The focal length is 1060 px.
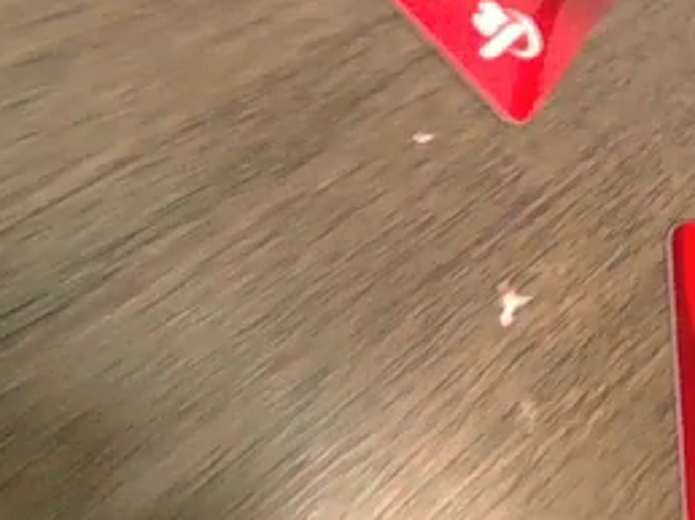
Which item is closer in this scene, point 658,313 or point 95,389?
point 95,389

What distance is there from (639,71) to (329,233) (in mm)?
57

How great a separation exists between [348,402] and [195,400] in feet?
0.06

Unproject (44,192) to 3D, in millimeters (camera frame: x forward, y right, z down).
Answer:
(119, -32, -7)

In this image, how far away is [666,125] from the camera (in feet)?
0.52

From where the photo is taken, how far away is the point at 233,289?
0.419 feet

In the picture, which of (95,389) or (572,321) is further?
(572,321)

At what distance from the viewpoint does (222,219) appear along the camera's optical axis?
0.418 ft

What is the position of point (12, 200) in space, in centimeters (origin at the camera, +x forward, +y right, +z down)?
(11.8, -3.5, -0.6)

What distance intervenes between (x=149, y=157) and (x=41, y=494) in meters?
0.04

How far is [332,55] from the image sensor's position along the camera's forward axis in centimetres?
13.4

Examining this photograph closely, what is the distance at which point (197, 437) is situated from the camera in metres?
0.12

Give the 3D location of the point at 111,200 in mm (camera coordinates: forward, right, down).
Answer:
(122, -26, -6)

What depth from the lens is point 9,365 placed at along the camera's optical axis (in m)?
0.12

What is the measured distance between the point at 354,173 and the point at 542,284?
3.2 cm

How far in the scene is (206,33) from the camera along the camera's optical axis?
0.13 m

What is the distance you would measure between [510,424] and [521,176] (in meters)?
0.03

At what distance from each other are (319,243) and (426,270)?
0.02 meters

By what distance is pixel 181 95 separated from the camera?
0.13 meters

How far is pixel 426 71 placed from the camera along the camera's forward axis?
0.14 meters

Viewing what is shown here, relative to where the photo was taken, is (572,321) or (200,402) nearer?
(200,402)
